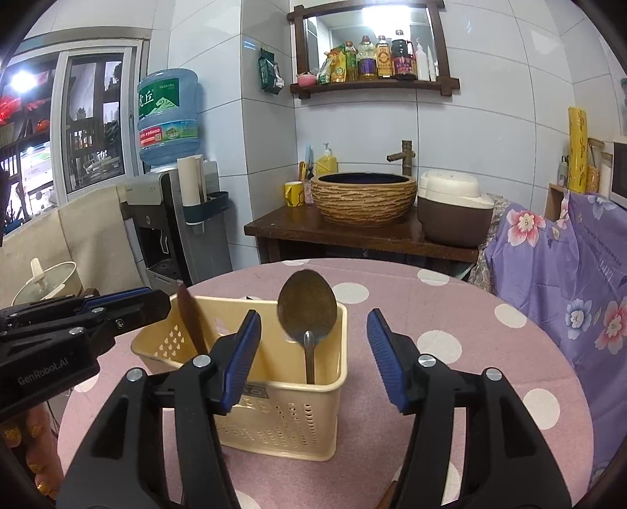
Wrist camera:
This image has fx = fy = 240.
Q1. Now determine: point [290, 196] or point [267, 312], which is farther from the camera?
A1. point [290, 196]

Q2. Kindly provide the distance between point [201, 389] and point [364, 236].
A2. 0.662 meters

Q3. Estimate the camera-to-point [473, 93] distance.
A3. 0.696 meters

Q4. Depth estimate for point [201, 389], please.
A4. 0.062 meters

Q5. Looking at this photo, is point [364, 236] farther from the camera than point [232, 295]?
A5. yes

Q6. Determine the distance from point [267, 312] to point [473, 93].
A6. 1.156 meters

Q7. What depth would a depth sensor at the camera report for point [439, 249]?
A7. 0.606 meters

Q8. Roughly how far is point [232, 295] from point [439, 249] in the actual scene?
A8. 0.542 meters

